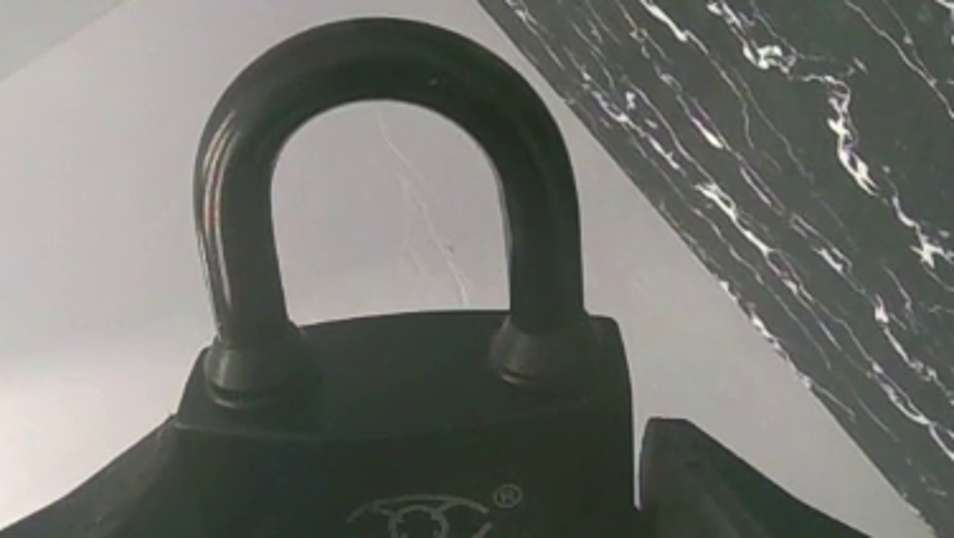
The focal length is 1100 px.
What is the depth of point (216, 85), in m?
0.882
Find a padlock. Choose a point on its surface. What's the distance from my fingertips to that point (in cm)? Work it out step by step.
Where the fingertips would meet: at (392, 433), depth ≈ 14.9 cm
Padlock: at (407, 445), depth ≈ 13.1 cm
Forward = object depth − fingertip depth = 13.1 − 14.9 = -1.8 cm
Right of the fingertips ≈ 0.3 cm
Down from the fingertips ≈ -0.1 cm
Distance = √(forward² + right² + down²) = √((-1.8)² + 0.3² + (-0.1)²) = 1.8 cm
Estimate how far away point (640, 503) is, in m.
0.149
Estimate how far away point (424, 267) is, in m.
0.838
